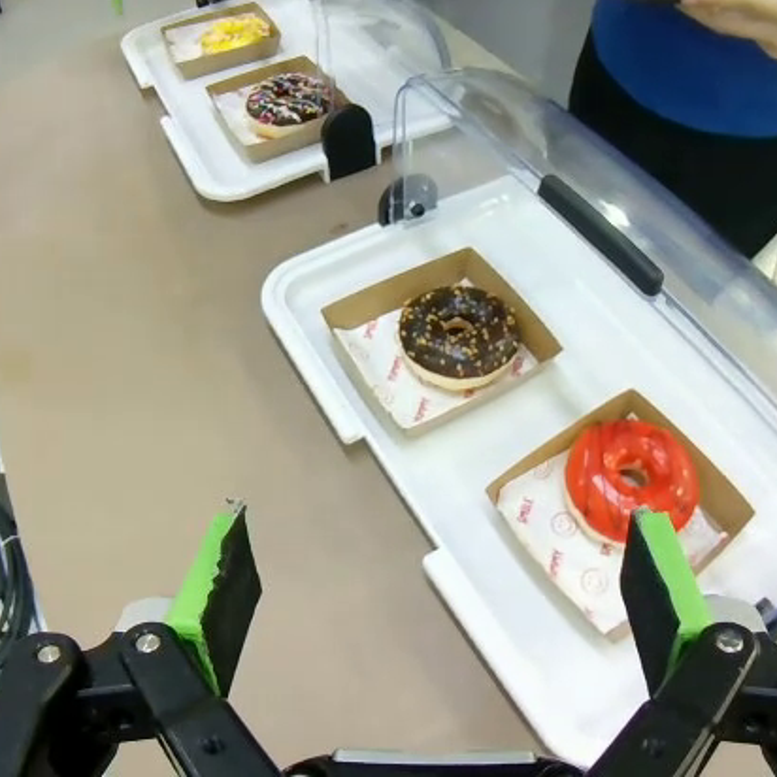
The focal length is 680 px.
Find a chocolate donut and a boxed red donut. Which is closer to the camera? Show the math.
Chocolate donut: pixel (459, 334), depth ≈ 51.2 cm
Boxed red donut: pixel (578, 561), depth ≈ 43.3 cm
Comparison: 43.3 < 51.2
Closer: boxed red donut
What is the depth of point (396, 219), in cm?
58.3
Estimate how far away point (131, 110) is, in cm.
76.6
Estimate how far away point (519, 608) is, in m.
0.416
